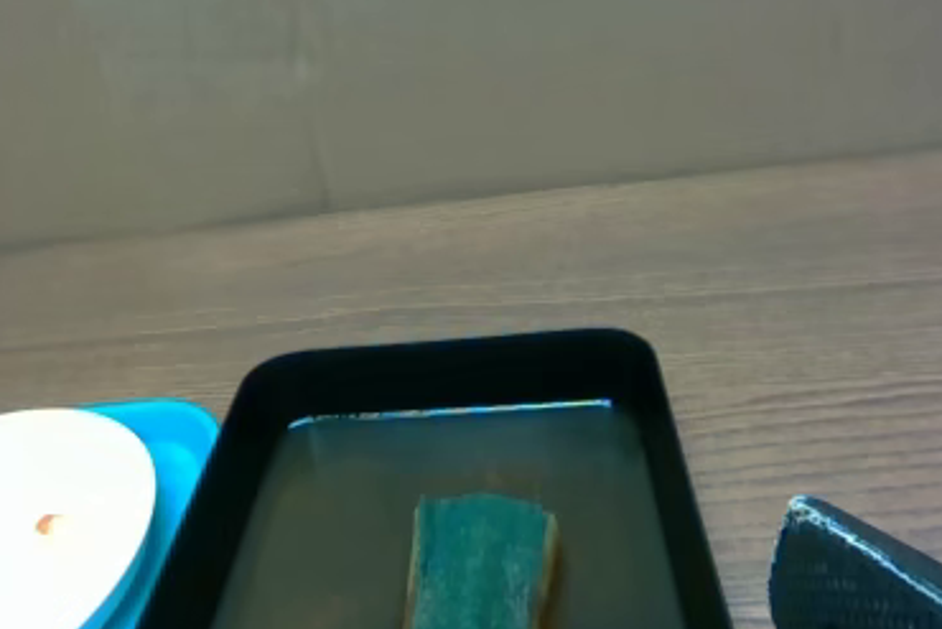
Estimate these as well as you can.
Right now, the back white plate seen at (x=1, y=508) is 35.8 centimeters from the gripper tips.
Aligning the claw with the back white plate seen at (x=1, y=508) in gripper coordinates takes 17.8 centimeters to the left and 20.9 centimeters down.
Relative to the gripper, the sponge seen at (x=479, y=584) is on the right.
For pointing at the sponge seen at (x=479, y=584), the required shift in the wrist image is down.
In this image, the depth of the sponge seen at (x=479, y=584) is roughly 27.5 centimeters.
